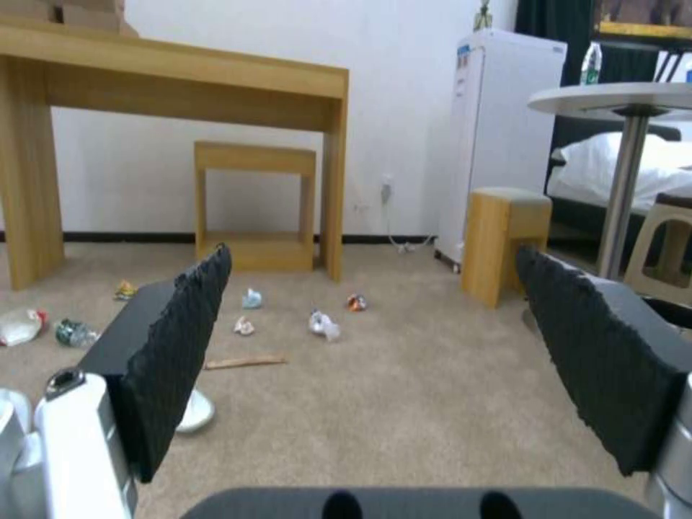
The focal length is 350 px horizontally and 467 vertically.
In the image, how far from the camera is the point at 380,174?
7.734 ft

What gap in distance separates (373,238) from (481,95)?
96.6 cm

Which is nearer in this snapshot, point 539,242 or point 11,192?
point 11,192

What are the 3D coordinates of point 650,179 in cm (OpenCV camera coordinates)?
(174.0, -34.3, 198.2)

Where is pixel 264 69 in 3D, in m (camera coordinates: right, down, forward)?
(-0.359, -0.614, 1.490)

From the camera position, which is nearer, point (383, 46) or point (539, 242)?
point (539, 242)

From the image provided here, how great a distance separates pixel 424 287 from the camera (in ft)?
5.803

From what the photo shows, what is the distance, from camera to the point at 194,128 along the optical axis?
2.009m

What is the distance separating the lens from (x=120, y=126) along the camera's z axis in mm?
1904

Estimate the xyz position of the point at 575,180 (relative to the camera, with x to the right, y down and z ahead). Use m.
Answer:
(1.620, -0.420, 2.457)

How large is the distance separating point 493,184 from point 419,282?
596 millimetres

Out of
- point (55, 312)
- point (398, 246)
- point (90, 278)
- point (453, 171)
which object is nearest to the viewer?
point (55, 312)

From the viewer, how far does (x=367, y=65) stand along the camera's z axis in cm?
220.1

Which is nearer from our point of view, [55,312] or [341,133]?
[55,312]

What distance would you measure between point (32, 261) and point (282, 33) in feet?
4.918

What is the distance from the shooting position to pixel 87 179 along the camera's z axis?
190.2cm

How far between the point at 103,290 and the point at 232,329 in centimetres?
64.5

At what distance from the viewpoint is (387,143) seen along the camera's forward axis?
2331 millimetres

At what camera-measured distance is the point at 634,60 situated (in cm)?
281.0

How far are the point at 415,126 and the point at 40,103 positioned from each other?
1996 mm

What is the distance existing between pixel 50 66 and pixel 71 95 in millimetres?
104

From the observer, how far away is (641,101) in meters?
1.111

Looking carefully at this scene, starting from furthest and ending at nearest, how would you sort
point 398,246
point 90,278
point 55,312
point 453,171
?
point 398,246 → point 453,171 → point 90,278 → point 55,312
